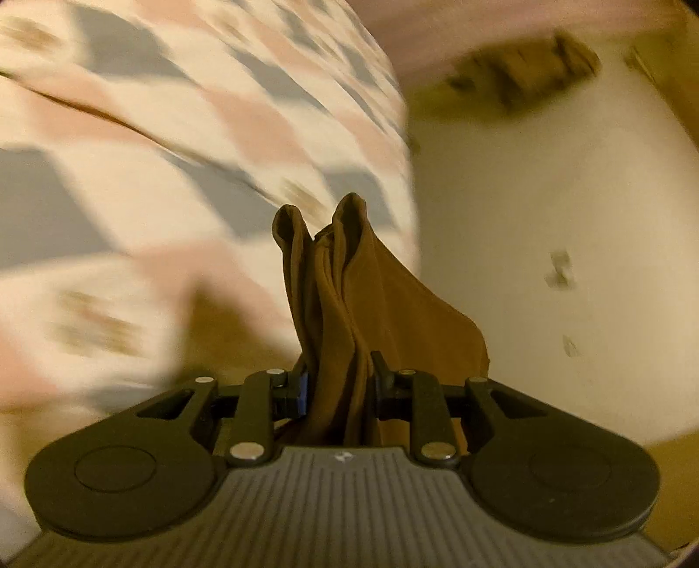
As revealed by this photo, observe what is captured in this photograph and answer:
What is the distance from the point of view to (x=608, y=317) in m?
1.147

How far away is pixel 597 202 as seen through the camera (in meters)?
1.292

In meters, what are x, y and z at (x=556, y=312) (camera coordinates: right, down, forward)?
(0.995, 0.151, 1.321)

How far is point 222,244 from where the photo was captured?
13.81 inches

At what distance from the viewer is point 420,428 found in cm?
7.0

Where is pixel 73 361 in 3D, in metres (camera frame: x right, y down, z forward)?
(-0.211, 0.063, 0.182)

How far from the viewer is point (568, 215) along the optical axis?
1388 mm

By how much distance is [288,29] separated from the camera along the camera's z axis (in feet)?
1.885

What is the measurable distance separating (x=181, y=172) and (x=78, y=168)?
0.124 meters

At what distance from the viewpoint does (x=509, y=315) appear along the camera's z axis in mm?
1459

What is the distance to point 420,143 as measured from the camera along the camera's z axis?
208.8cm

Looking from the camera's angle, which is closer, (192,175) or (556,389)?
(192,175)

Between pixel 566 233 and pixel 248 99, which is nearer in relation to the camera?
pixel 248 99

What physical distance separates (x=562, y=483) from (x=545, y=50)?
2078 millimetres

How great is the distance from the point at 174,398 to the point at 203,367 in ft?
0.797

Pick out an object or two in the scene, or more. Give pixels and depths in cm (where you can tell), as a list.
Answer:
- patchwork quilt (183, 144): 32.7 cm
- brown garment (371, 306)

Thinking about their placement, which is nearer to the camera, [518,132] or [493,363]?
[493,363]

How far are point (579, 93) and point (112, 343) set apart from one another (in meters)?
2.409
